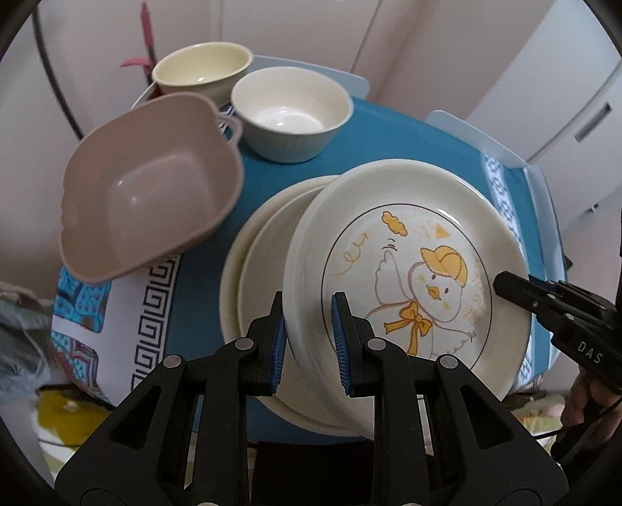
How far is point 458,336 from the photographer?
112 millimetres

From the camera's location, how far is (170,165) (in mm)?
202

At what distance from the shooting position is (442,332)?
0.112 meters

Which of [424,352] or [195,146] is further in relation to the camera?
[195,146]

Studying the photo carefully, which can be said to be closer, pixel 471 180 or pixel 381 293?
pixel 381 293

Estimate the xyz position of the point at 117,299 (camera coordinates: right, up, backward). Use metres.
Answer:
(-0.159, -0.049, -0.149)

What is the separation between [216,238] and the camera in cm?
18.9

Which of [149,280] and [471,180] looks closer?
[149,280]

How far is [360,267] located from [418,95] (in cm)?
82.5

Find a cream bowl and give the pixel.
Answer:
[202,70]

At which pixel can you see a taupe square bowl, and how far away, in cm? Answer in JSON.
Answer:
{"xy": [147, 187], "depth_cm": 19.1}

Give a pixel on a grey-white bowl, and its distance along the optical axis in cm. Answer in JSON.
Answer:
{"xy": [292, 116], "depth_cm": 24.6}

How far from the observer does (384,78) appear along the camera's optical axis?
3.505ft

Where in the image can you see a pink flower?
[145, 42]

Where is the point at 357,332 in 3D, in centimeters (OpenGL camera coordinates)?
(1.8, -3.2, -7.7)

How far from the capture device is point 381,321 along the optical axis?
0.114 metres

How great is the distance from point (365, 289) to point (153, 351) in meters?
0.166

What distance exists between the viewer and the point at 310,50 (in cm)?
99.1

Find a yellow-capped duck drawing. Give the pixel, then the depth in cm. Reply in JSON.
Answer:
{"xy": [439, 290], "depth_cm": 12.0}

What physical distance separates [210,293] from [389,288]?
0.131 metres

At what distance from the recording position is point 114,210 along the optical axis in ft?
0.561
